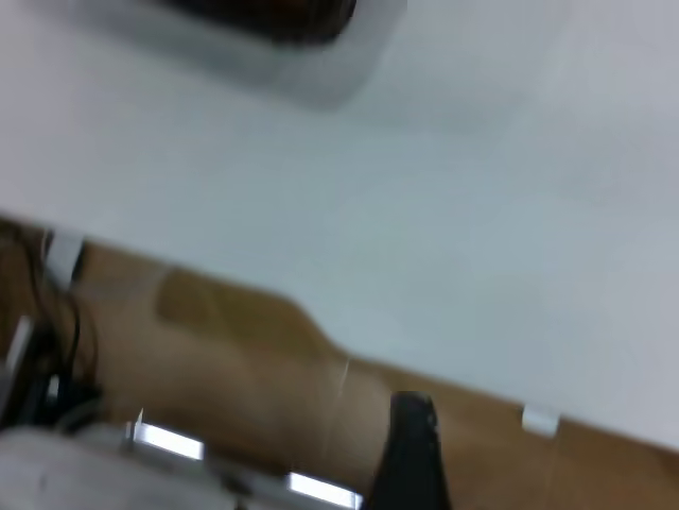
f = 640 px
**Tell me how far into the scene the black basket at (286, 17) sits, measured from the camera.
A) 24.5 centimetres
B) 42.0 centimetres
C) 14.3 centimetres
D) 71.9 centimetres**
B

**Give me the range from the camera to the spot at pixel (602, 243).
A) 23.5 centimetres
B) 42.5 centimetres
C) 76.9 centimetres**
B

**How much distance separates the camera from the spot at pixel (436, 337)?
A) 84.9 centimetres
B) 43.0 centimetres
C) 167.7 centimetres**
B

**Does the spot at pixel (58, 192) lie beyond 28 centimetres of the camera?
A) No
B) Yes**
B

